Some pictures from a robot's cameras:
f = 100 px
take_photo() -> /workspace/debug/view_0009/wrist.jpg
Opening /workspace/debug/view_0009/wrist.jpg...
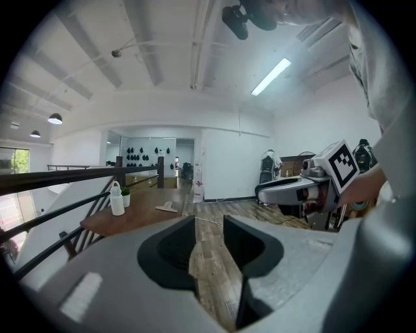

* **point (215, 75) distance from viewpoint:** 2.08 m
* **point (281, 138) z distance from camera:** 2.76 m
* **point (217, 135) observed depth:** 2.72 m
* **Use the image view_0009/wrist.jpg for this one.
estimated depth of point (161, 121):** 2.42 m
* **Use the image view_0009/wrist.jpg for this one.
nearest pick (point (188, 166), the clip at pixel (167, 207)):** the clip at pixel (167, 207)
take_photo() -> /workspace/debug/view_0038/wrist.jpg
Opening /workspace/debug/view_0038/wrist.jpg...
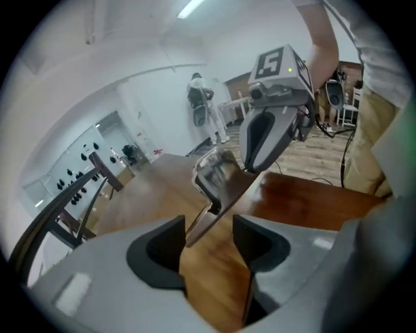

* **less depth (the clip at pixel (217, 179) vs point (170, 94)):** the clip at pixel (217, 179)
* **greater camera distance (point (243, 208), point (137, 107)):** point (137, 107)
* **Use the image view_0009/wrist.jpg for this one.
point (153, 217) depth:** 0.52 m
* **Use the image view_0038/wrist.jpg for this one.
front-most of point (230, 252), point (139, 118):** point (230, 252)
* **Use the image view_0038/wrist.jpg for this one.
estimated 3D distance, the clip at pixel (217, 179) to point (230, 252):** 0.12 m
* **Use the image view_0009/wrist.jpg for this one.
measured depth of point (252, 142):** 2.90 m
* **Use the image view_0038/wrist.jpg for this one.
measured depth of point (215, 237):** 0.14 m
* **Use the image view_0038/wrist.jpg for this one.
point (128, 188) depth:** 0.48 m
